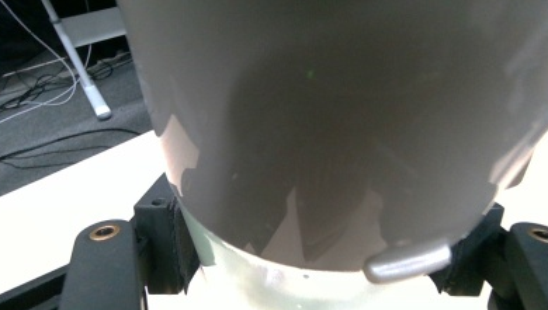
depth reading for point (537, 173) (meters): 0.36
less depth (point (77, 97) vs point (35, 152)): point (35, 152)
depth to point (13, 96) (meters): 1.82
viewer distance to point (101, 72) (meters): 2.03
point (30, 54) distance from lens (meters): 1.81
